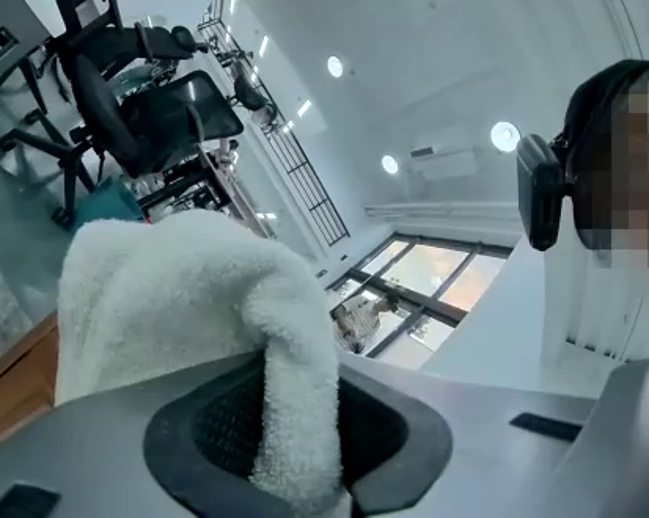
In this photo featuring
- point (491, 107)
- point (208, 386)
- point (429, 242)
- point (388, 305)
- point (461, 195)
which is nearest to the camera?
point (208, 386)

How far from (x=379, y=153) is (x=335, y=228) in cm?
256.7

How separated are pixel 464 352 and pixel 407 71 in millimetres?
5035

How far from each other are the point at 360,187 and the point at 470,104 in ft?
13.55

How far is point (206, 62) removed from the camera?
4571mm

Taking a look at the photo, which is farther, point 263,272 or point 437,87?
point 437,87

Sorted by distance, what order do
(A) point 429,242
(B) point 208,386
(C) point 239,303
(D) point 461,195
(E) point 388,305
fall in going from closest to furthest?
(B) point 208,386 → (C) point 239,303 → (E) point 388,305 → (D) point 461,195 → (A) point 429,242

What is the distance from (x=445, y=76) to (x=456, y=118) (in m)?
0.83

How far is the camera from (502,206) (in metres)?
4.23

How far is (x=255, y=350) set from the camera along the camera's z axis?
9.5 centimetres

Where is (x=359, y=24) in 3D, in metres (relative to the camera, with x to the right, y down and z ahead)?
(0.920, -4.859, 3.639)

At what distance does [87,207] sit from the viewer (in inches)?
28.20

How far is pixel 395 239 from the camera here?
6.88 m

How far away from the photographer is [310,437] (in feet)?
0.24

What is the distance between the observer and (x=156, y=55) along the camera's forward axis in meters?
0.84

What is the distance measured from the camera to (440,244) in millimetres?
5717

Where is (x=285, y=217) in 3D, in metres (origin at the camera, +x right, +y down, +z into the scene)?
(-1.164, -1.247, 6.927)

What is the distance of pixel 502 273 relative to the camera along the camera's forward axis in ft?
11.98

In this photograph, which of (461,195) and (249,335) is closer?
(249,335)

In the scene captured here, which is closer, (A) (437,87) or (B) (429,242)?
(A) (437,87)

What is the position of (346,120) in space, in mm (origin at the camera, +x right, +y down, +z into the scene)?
(693, -3794, 5899)

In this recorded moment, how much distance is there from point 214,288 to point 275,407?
50mm

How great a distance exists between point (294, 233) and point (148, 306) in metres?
7.16
